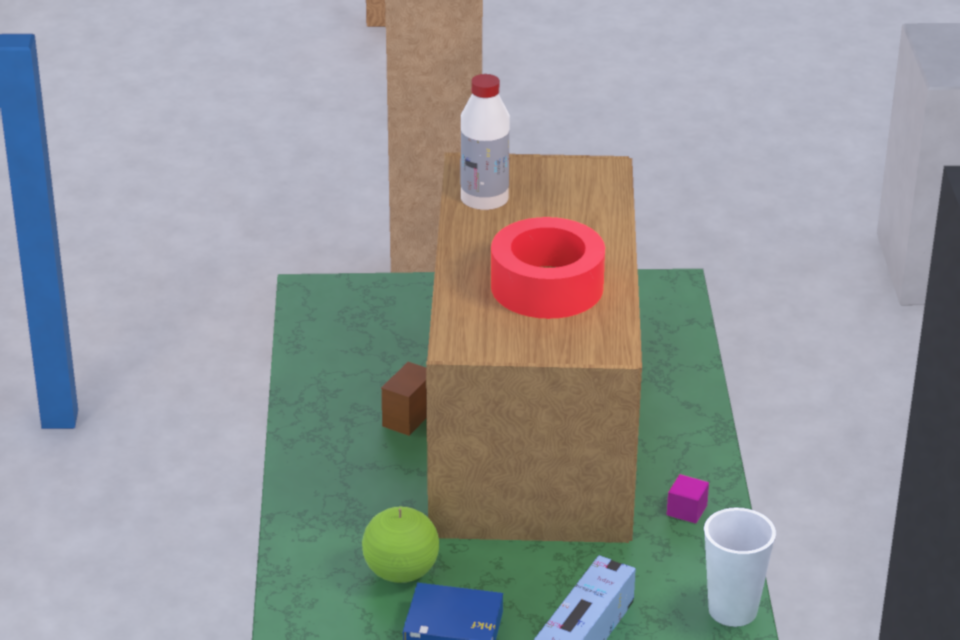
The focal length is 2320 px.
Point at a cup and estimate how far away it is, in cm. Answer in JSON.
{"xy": [737, 563], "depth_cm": 222.4}
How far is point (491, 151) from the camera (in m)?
2.46
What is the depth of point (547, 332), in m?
2.31
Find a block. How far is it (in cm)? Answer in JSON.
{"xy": [405, 399], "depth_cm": 250.5}
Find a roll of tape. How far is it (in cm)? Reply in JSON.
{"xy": [547, 285], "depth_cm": 230.7}
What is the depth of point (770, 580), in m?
3.67
